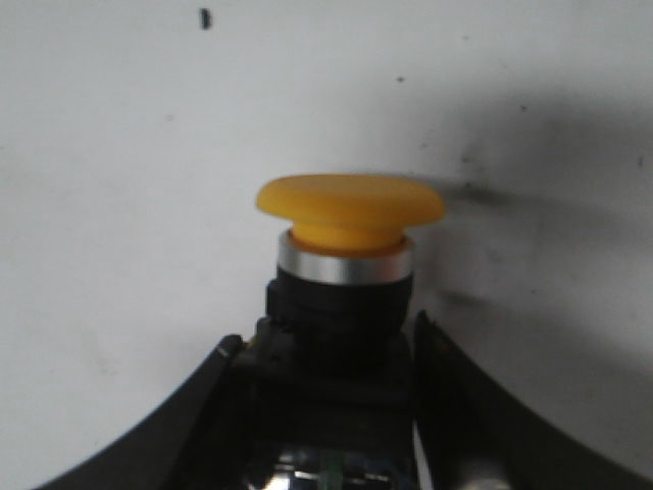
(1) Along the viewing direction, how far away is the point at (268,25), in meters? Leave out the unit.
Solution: 0.141
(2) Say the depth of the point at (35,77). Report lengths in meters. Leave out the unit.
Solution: 0.164
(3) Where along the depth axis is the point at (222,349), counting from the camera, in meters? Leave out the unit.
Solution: 0.103
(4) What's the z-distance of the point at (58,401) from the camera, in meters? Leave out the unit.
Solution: 0.179
